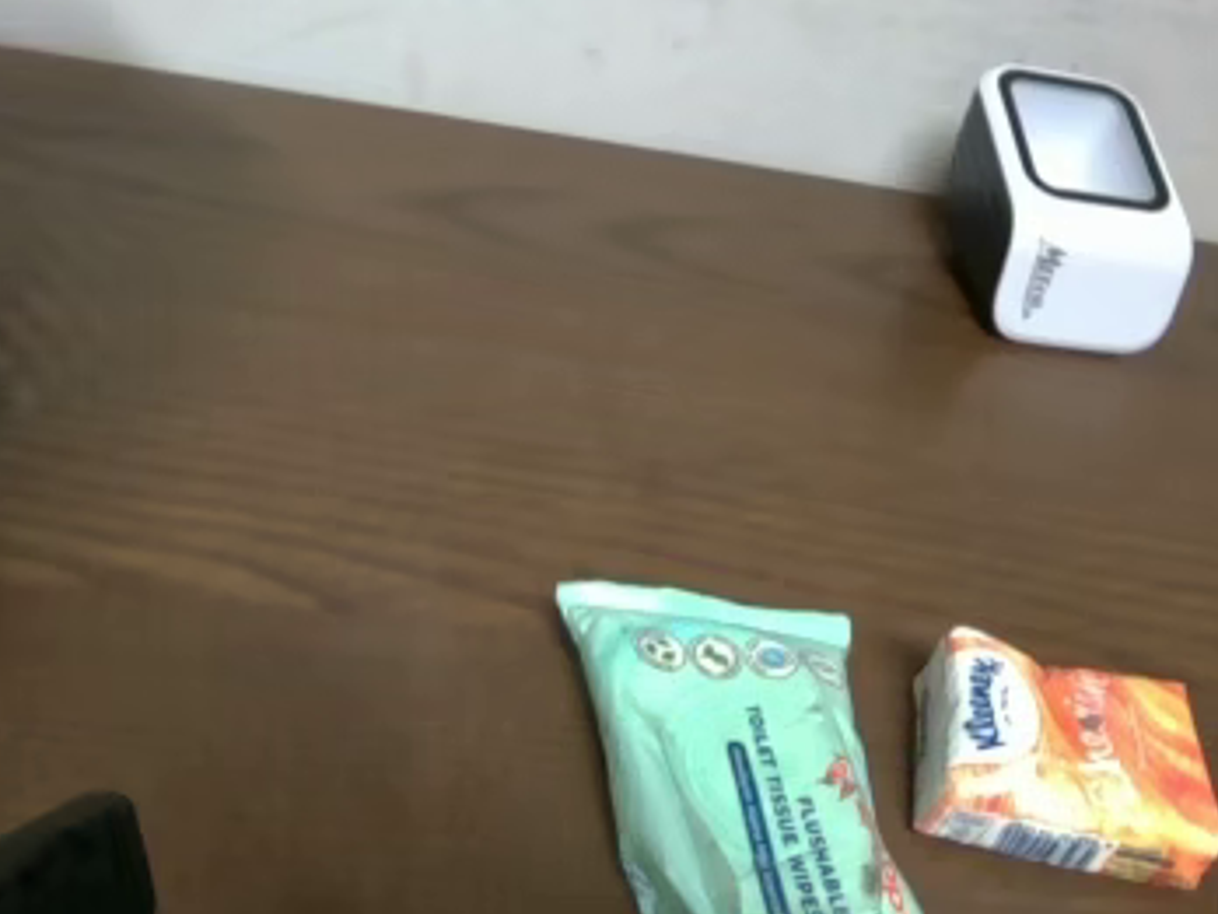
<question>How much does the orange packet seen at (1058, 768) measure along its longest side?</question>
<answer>0.076 m</answer>
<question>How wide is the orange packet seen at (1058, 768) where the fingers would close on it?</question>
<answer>0.053 m</answer>
